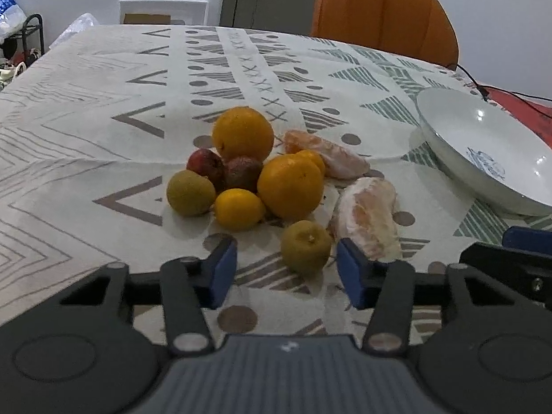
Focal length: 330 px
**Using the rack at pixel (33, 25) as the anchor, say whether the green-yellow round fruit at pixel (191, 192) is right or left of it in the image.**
right

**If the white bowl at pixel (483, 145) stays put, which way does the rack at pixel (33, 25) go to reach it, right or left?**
right

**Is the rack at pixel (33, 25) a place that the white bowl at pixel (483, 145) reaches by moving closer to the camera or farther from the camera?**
farther

